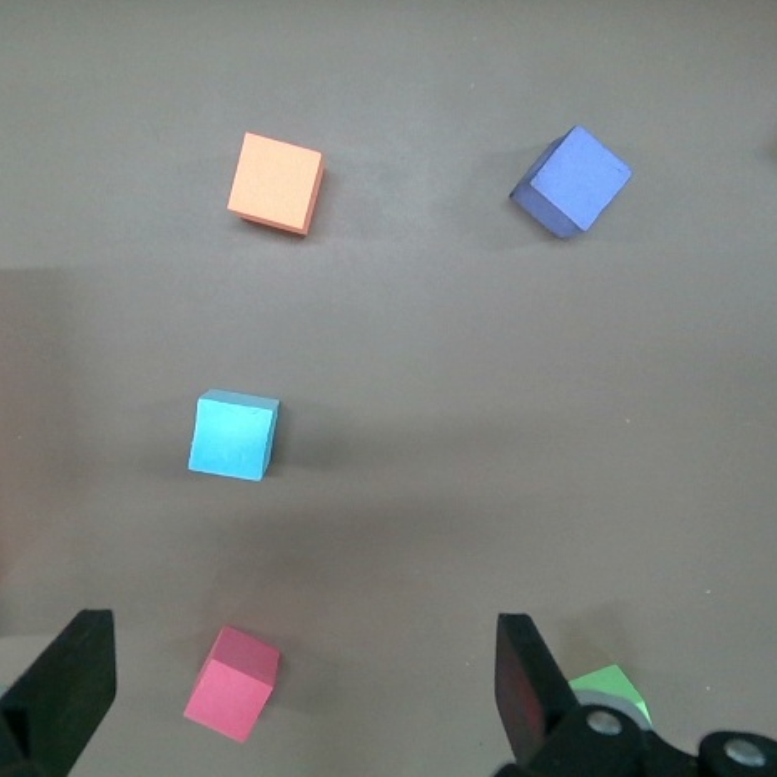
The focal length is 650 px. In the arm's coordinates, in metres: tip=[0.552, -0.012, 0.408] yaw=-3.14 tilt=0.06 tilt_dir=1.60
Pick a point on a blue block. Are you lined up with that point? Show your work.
Blue block: at (575, 176)
Spot straight below the gripper: (337, 381)
Error right in the picture ~ 0.188 m
Error up in the picture ~ 0.166 m
Picture right, in the arm's axes = (cos(yaw), sin(yaw)) = (cos(-3.14), sin(-3.14)) = (-1.000, -0.002)
Picture up, in the arm's axes = (-sin(yaw), cos(yaw)) = (0.002, -1.000)
Move = error right * picture right + error up * picture up = 0.188 * (-1.000, -0.002) + 0.166 * (0.002, -1.000) = (-0.188, -0.166) m
Goal = tip + move = (0.552, -0.012) + (-0.188, -0.166) = (0.364, -0.178) m
Length of the move = sqrt((-0.188)**2 + (-0.166)**2) = 0.251 m
Lined up (within 0.02 m)? 0.251 >= 0.02, so no
